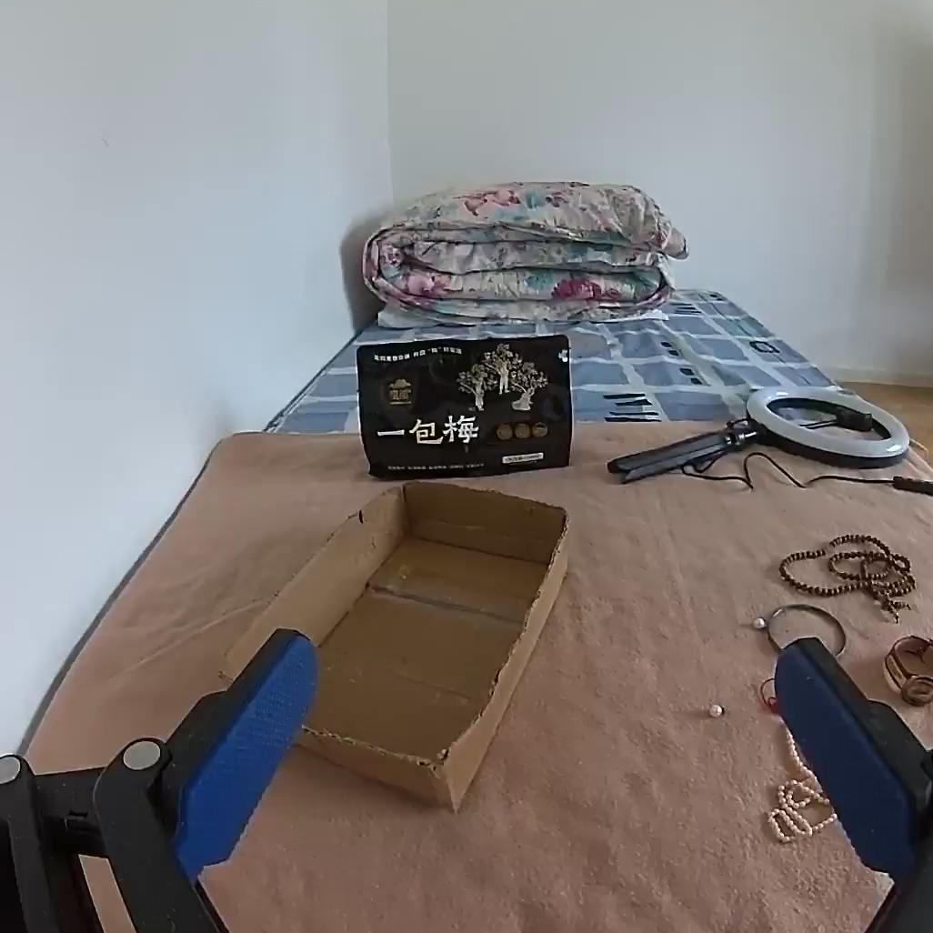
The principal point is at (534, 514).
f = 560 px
What is the camera-relative position of the black packet, in mm, with the axes x right, y down, z forward?
=> (-88, -78, 607)
